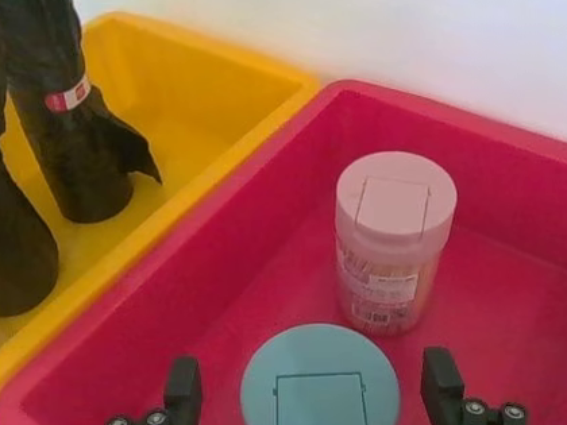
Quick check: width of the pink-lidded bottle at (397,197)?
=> 1.8 inches, roughly.
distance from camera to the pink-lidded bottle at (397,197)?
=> That's 8.5 inches.
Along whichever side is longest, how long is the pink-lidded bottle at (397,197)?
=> 3.5 inches or so.
